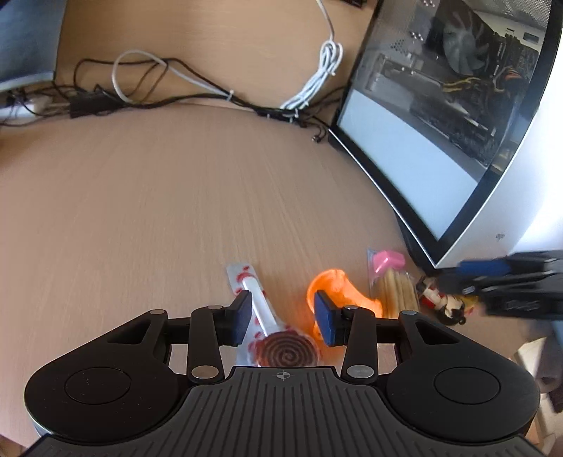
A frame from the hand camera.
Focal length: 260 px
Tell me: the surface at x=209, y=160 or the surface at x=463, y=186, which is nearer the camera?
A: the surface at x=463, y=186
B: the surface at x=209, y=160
A
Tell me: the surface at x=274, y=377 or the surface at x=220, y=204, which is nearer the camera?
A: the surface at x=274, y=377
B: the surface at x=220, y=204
A
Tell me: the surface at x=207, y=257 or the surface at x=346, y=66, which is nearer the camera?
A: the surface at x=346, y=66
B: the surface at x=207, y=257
B
